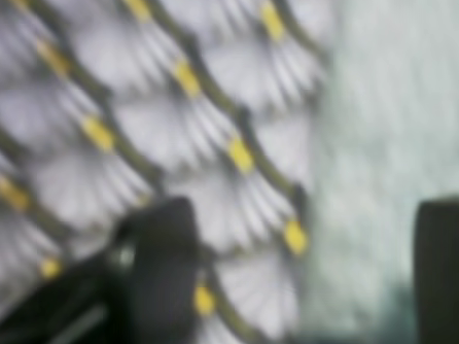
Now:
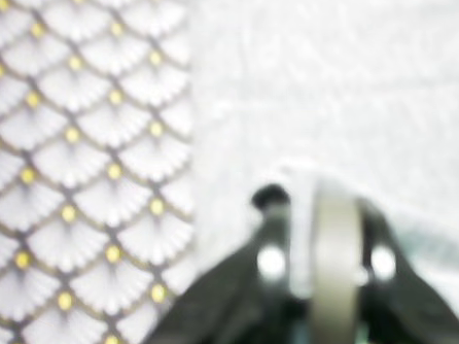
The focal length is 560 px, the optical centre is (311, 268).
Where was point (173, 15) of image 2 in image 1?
out of view
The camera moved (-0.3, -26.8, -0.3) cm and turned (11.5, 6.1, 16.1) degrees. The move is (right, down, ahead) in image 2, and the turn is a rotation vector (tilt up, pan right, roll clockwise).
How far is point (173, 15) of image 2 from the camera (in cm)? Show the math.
In image 1: out of view, so can't triangulate
Depth ≈ 27.9 cm
